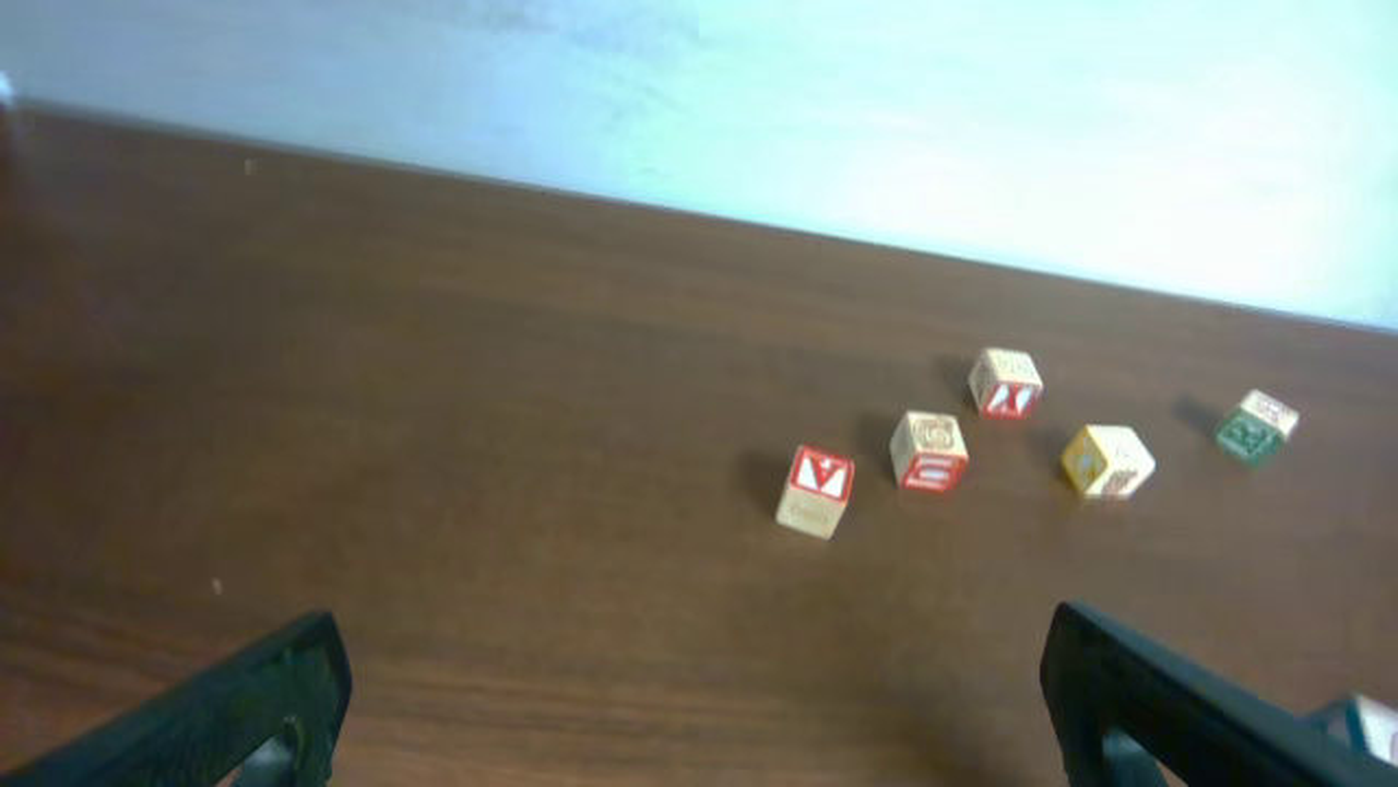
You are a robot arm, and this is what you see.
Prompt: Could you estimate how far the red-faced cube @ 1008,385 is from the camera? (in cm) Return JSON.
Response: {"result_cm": 44.0}

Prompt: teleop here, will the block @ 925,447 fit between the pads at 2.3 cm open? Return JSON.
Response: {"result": false}

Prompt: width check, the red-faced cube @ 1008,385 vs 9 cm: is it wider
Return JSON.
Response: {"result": false}

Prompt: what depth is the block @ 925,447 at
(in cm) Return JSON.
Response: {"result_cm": 38.5}

